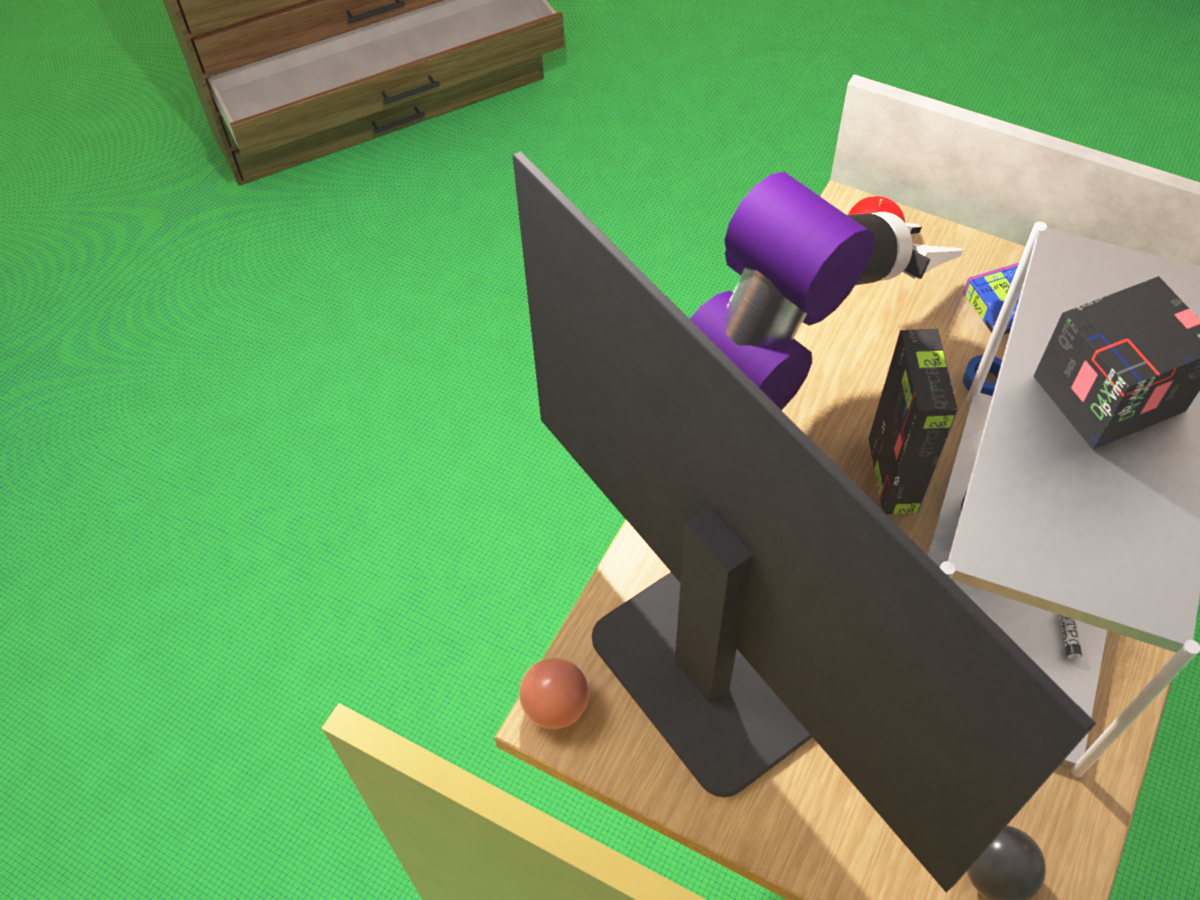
For the battery at (1070, 637) versus the ball at (1009, 867), closer to the camera is the ball.
The offset in depth of the point at (955, 470) relative to the box at (1123, 362) is 35.9 cm.
Between the point at (606, 510) and the point at (671, 879), the one more in the foreground is the point at (671, 879).
The Euclidean distance from the box at (1123, 362) to the battery at (1070, 637) measures 34.6 cm.
From the viewpoint of this photo, the point at (838, 357) is 140.5 cm away.
The photo places the point at (1018, 275) at a depth of 118.8 cm.
Out of the point at (924, 795) and the point at (622, 511), closest to the camera is the point at (924, 795).
